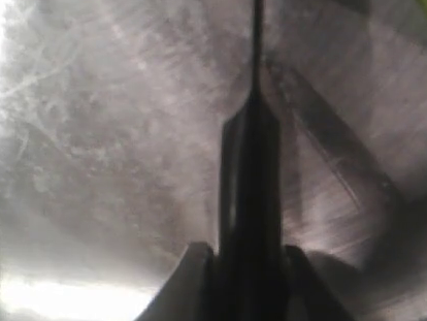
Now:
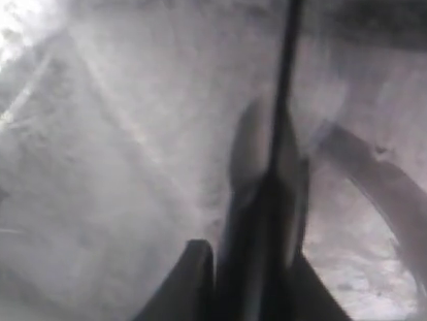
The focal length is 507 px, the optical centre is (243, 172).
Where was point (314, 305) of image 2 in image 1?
on the gripper
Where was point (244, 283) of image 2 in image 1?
on the gripper
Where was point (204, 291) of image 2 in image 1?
on the gripper
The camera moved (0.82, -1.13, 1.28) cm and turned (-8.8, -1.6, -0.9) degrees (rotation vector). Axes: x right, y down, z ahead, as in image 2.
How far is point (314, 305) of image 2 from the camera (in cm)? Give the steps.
In image 1: it moves with the camera, so can't triangulate
Estimated depth ≈ 8.8 cm
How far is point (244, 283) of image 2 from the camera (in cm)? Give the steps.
In image 1: it moves with the camera, so can't triangulate
Estimated depth ≈ 10.2 cm
